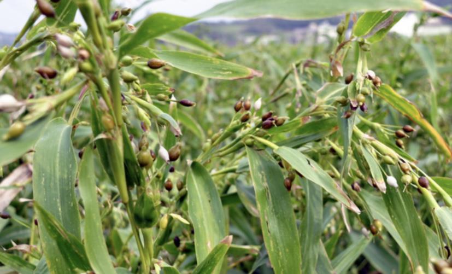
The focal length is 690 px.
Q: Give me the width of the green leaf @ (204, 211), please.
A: 2.2 cm
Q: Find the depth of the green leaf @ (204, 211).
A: 46.0 cm
